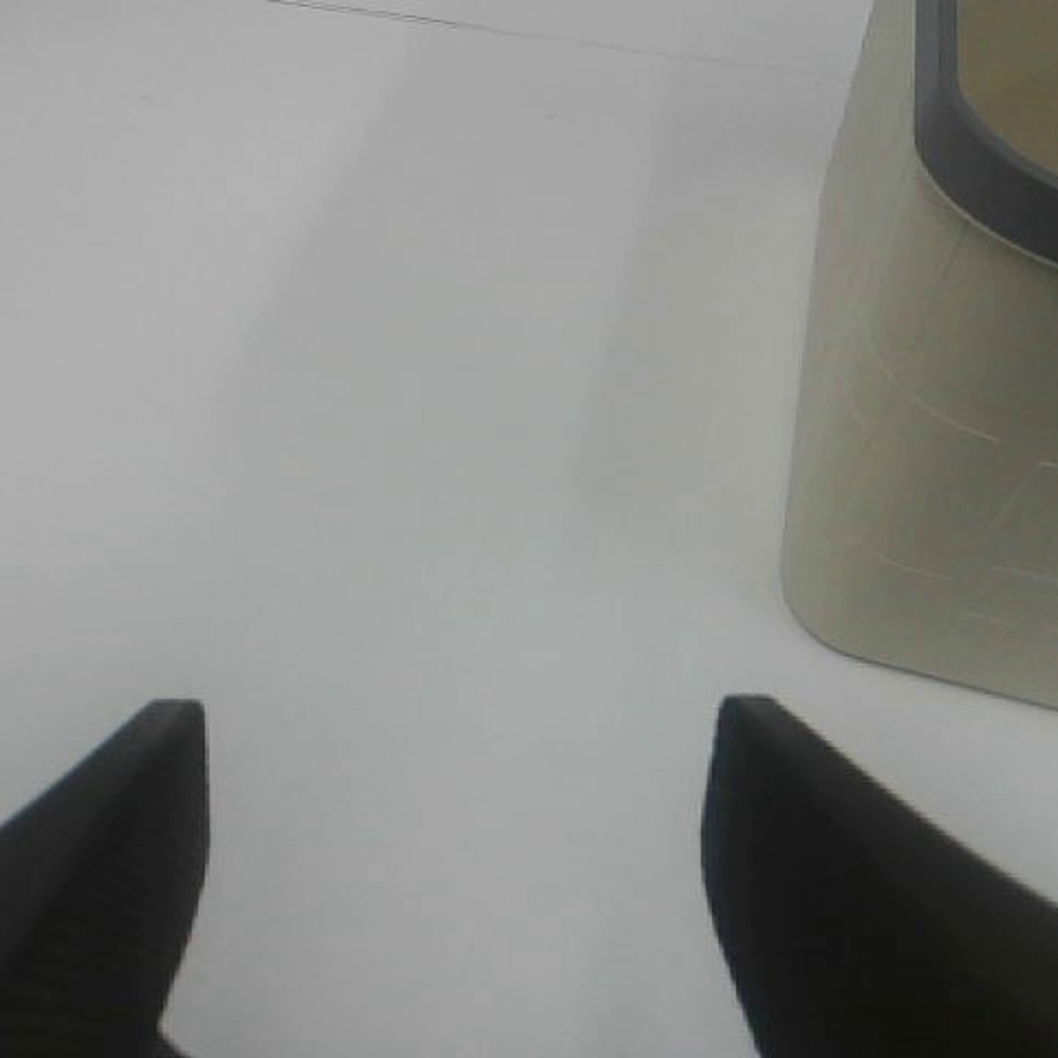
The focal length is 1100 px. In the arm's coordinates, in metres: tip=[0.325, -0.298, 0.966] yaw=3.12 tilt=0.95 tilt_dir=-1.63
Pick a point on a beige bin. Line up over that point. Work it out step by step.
Beige bin: pixel (986, 441)
Where the gripper would land: below the picture
Offset right in the picture ≈ 0.156 m
Offset up in the picture ≈ 0.140 m
Picture right, in the arm's axes = (cos(yaw), sin(yaw)) = (cos(3.12), sin(3.12)) = (-1.000, 0.022)
Picture up, in the arm's axes = (-sin(yaw), cos(yaw)) = (-0.022, -1.000)
Move = offset right × picture right + offset up × picture up = 0.156 × (-1.000, 0.022) + 0.140 × (-0.022, -1.000) = (-0.159, -0.137) m
New position = tip + move = (0.325, -0.298) + (-0.159, -0.137) = (0.166, -0.435) m
Distance to move = √((-0.159)² + (-0.137)²) = 0.210 m
Lined up before the move (within 0.02 m)? 0.210 ≥ 0.02, so no
